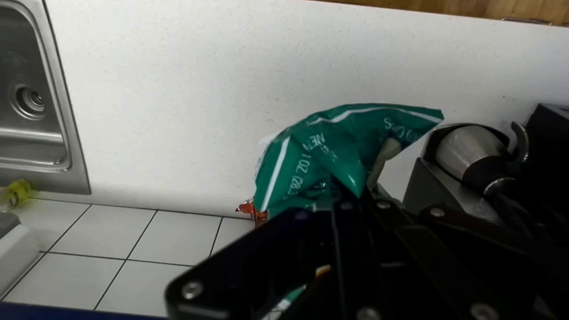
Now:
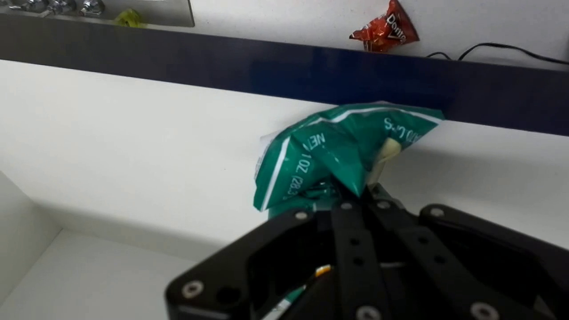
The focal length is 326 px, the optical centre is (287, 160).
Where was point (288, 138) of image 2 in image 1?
moved
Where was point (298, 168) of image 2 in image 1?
moved
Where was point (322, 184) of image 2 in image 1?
moved
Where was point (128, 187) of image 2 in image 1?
out of view
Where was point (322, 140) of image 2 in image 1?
moved
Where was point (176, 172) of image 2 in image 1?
out of view
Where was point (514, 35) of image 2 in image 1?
hidden
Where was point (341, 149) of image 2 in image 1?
moved
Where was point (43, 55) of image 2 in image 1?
out of view
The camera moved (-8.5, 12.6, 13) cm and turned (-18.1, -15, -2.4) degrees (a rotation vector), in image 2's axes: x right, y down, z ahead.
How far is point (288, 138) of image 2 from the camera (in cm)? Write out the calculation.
In image 1: it moved, so can't triangulate
Depth: about 14.1 cm
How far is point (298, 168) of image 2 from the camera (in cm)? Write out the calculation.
In image 1: it moved, so can't triangulate
Depth: about 14.3 cm
